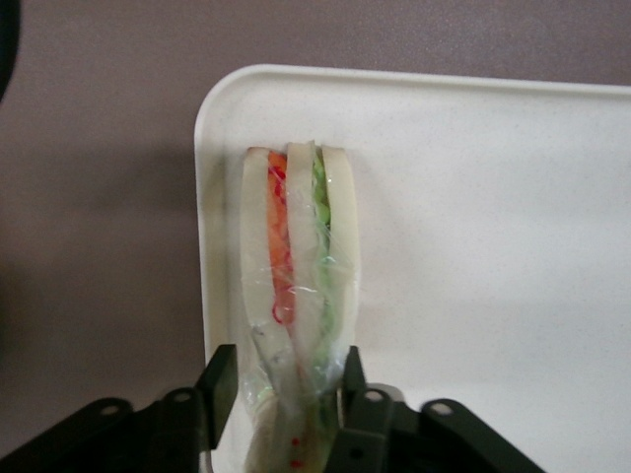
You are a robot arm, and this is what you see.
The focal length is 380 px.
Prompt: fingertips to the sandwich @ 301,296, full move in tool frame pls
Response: 0.6 cm to the right, 3.6 cm up, 1.9 cm back

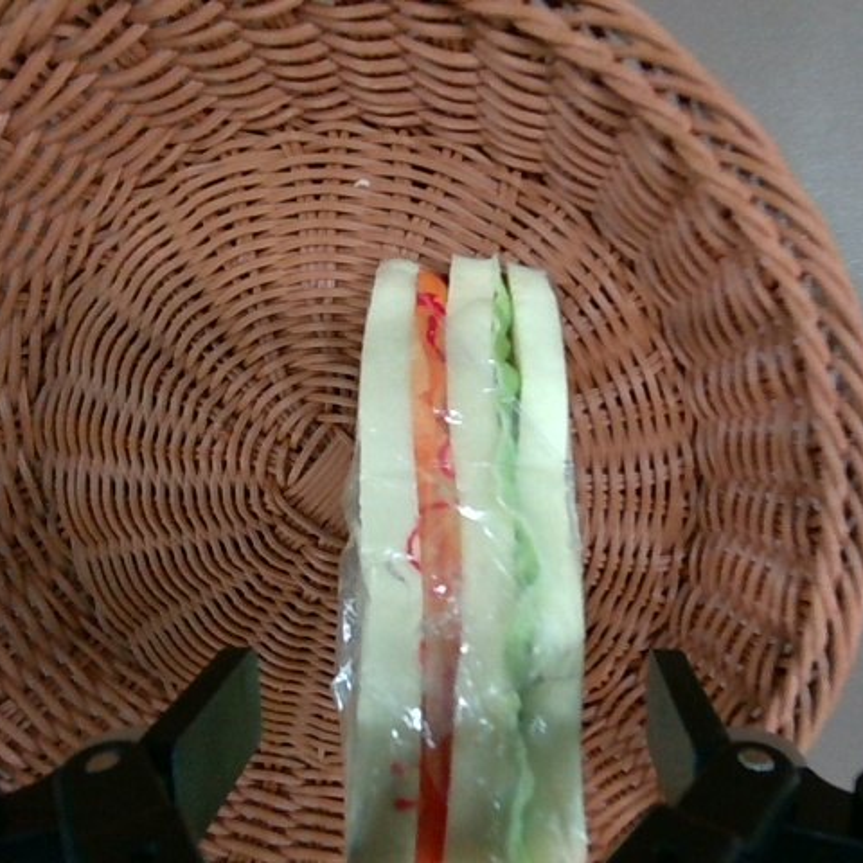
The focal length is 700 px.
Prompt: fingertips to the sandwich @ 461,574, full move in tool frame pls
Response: 0.2 cm to the right, 2.9 cm up, 1.8 cm back

